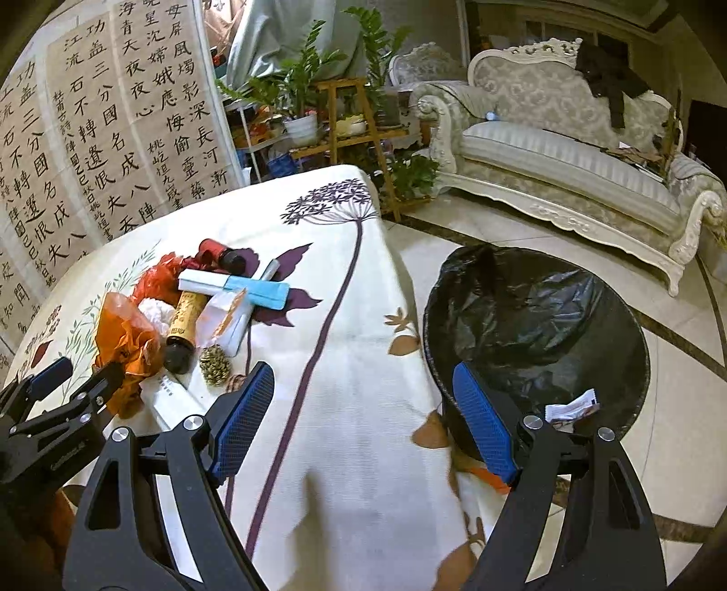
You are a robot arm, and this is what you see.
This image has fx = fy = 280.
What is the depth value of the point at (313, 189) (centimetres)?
around 35.9 cm
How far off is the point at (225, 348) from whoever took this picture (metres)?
around 0.172 m
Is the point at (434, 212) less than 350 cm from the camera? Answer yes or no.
yes
